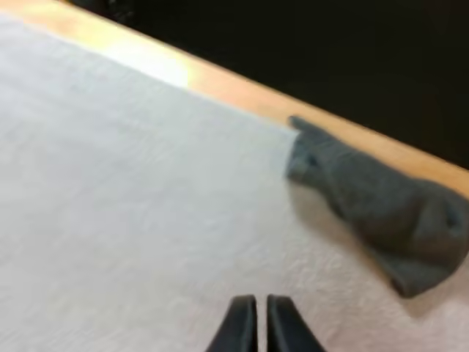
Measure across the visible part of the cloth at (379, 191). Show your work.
Actual size ≈ 21.9 cm
Endpoints: (322, 130), (454, 270)
Size in pixels = sqrt((454 - 322)^2 + (270 - 130)^2) = 192 px
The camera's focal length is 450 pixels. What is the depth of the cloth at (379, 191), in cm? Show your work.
Depth = focal length * actual size / size in pixels = 450 * 21.9 / 192 = 51.3 cm
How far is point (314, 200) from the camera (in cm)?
53.2
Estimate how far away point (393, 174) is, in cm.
49.0
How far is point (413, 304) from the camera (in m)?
0.500
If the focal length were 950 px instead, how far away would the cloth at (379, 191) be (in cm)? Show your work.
Depth = focal length * actual size / size in pixels = 950 * 21.9 / 192 = 108.4 cm
